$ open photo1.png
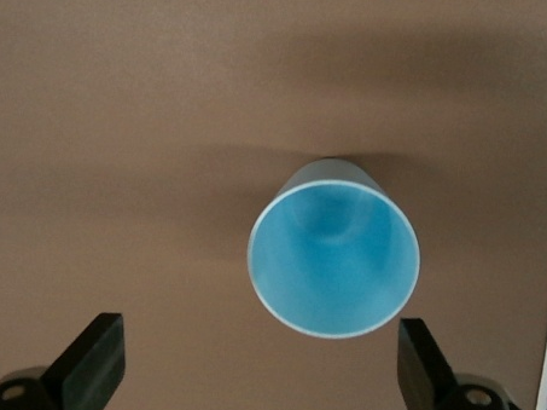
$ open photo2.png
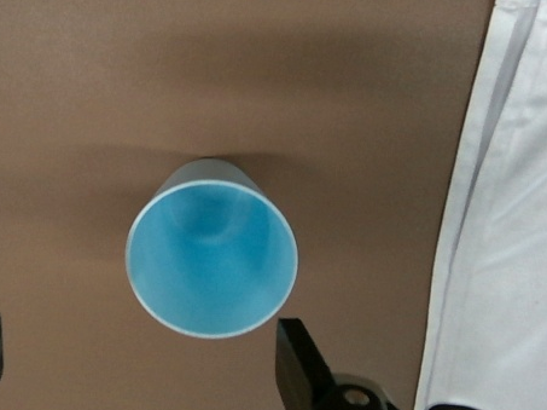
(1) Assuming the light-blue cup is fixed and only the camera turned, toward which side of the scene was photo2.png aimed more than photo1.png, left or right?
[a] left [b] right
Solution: [b]
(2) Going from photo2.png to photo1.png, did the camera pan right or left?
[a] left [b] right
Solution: [a]
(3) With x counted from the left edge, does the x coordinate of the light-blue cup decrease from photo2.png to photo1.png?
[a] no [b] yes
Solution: [a]
